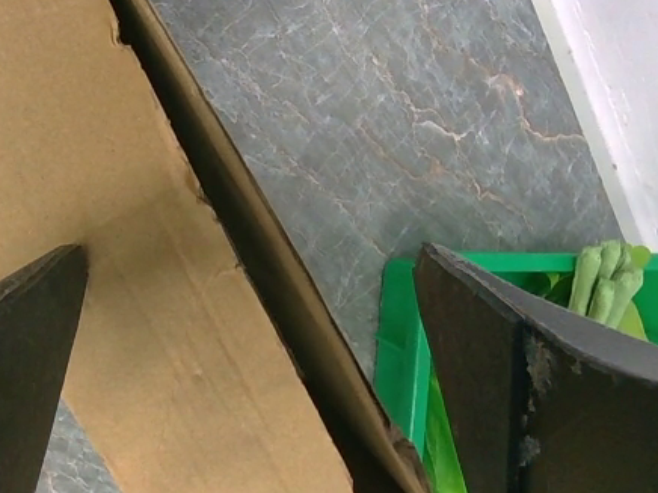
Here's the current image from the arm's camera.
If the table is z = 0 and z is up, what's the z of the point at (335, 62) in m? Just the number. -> 0.000
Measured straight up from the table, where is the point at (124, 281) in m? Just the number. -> 0.184
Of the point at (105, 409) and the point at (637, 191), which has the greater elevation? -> point at (105, 409)
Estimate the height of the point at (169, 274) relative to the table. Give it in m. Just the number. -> 0.187
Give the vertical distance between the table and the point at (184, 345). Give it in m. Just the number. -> 0.186
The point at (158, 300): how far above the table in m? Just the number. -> 0.185
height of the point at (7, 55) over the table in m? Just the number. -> 0.183
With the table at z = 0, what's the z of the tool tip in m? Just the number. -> 0.199
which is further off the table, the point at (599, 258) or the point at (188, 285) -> point at (188, 285)
